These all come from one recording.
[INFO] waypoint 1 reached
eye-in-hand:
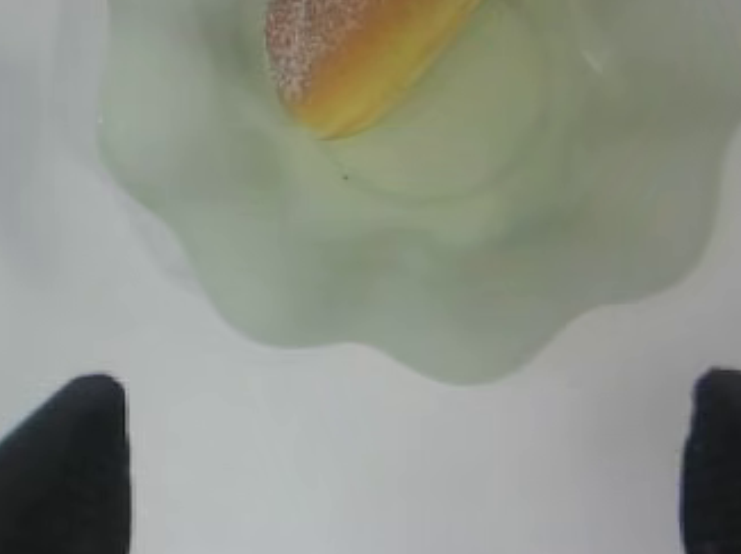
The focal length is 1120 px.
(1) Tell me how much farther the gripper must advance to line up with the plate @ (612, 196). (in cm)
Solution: 25.6
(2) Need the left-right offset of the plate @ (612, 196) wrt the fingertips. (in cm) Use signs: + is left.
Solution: -7.5
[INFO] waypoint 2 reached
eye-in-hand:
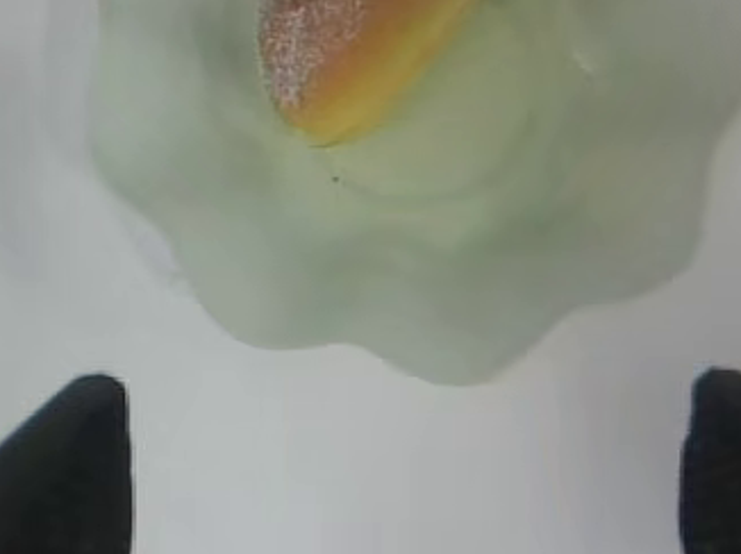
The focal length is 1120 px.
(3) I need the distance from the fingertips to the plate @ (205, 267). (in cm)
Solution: 24.8
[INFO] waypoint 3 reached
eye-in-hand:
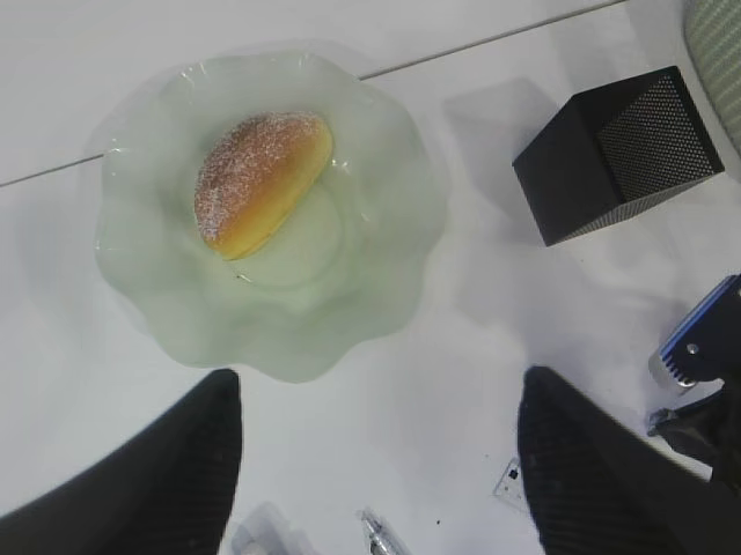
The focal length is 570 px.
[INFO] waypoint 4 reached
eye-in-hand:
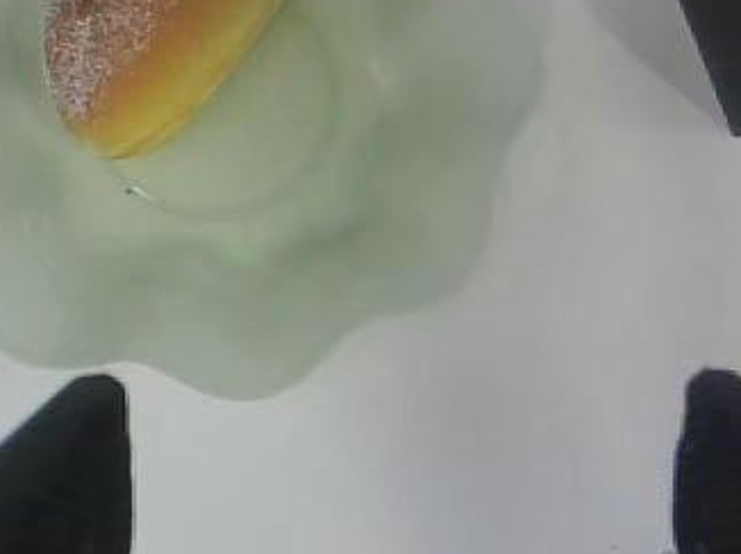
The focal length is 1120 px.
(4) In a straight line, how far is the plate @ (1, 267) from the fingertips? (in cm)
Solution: 26.5
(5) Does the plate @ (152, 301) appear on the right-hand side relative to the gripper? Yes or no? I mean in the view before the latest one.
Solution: no
